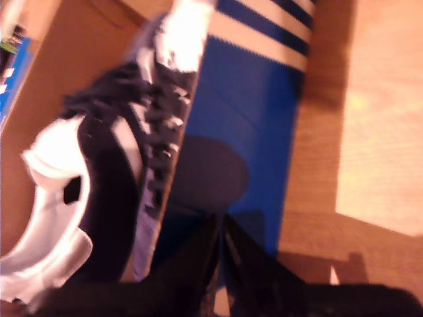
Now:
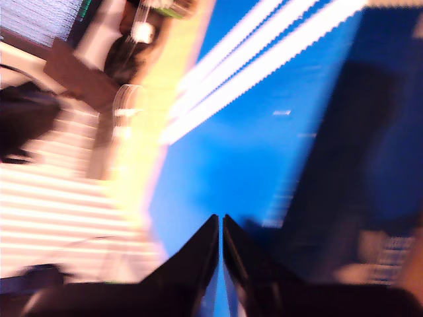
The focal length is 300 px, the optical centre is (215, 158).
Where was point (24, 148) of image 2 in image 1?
out of view
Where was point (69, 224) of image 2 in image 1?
out of view
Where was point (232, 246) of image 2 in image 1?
on the gripper
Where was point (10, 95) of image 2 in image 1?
out of view
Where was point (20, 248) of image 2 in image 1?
out of view
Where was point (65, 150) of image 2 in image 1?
out of view
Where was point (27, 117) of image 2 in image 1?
out of view
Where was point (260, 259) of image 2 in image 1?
on the gripper
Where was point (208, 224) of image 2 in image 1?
on the gripper
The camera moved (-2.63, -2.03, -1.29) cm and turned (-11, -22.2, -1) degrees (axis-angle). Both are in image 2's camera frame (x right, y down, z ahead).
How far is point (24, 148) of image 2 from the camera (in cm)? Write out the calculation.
Same point in image 1: out of view, so can't triangulate
Depth by eye ≈ 28.8 cm
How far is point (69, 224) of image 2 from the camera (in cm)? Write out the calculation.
Same point in image 1: out of view, so can't triangulate
Depth by eye ≈ 104.5 cm
